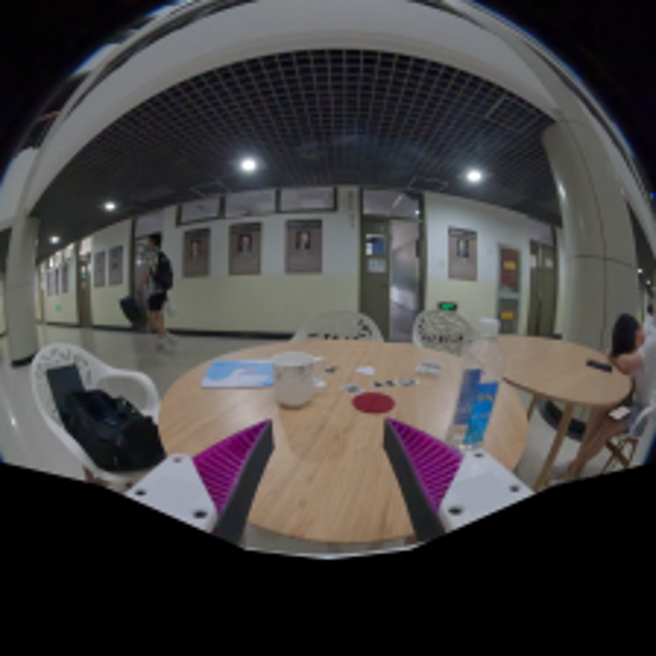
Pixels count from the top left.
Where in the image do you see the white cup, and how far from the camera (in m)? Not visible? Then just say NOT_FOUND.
294,385, 0.49 m
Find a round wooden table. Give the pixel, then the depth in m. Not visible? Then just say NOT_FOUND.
329,440, 0.39 m
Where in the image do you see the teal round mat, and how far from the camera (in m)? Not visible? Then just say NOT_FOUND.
NOT_FOUND
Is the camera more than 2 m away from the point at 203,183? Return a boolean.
True
